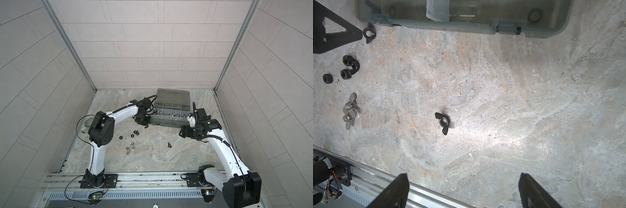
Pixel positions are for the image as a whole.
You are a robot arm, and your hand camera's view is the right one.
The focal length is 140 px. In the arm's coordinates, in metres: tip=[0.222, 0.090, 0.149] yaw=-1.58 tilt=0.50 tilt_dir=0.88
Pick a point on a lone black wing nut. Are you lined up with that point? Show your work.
Lone black wing nut: at (442, 120)
Spot straight below the gripper: (495, 123)
Gap right in the image ≈ -0.095 m
Gap up in the image ≈ -0.006 m (as if seen from straight overhead; perspective puts the point's pixel above the landing spot)
Image right, in the arm's axes = (cos(yaw), sin(yaw)) = (cos(-1.58), sin(-1.58)) = (-0.009, -1.000)
Image up, in the arm's axes = (-sin(yaw), cos(yaw)) = (1.000, -0.009)
Move = gap right · image right + gap up · image up = -0.095 · (-0.009, -1.000) + (-0.006) · (1.000, -0.009) = (-0.005, 0.095) m
Goal = tip + move = (0.222, 0.090) + (-0.005, 0.095) = (0.217, 0.185) m
Distance to move = √((-0.005)² + 0.095²) = 0.095 m
Lined up (within 0.02 m)? 0.095 ≥ 0.02, so no
